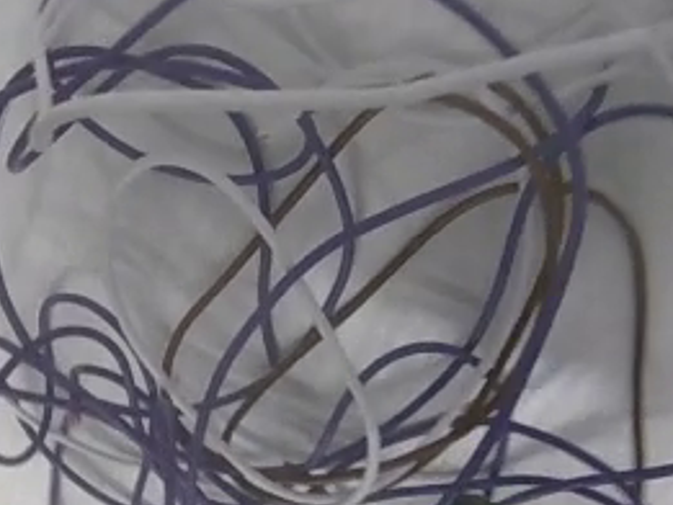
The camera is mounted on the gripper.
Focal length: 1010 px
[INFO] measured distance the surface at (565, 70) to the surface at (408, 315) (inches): 1.9
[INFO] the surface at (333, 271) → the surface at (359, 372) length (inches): 0.8
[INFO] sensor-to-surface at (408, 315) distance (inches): 7.3
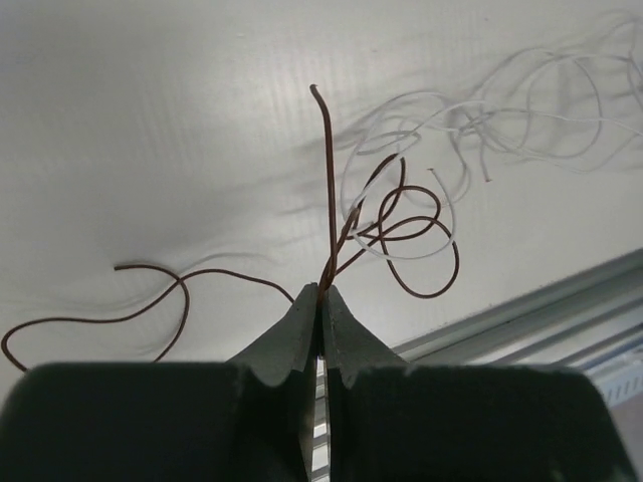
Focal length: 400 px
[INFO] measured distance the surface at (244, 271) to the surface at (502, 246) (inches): 6.8
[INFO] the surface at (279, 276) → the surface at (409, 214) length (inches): 3.3
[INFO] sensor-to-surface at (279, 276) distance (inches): 8.5
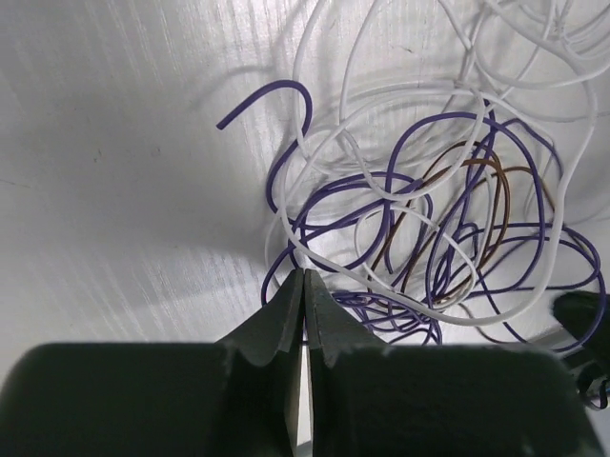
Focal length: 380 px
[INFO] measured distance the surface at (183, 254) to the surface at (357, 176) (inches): 2.7
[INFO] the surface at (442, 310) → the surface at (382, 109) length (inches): 4.6
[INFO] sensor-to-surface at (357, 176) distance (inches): 5.4
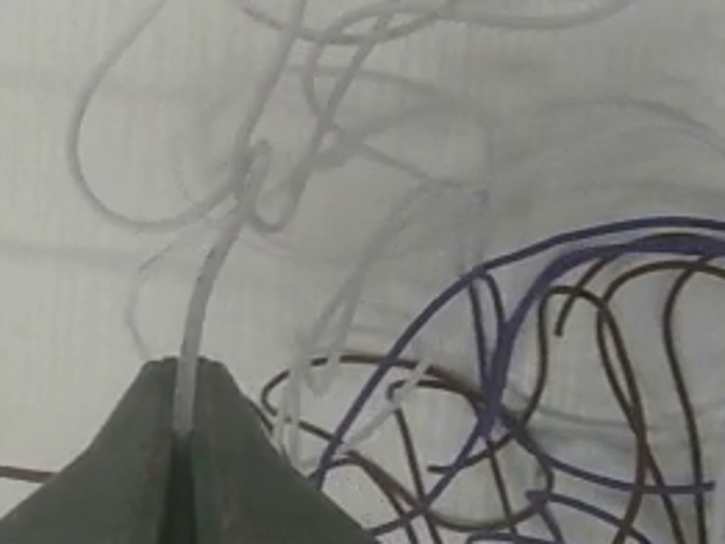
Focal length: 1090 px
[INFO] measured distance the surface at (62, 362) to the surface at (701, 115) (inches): 6.7
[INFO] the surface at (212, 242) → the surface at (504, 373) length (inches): 3.1
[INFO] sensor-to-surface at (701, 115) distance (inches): 9.4
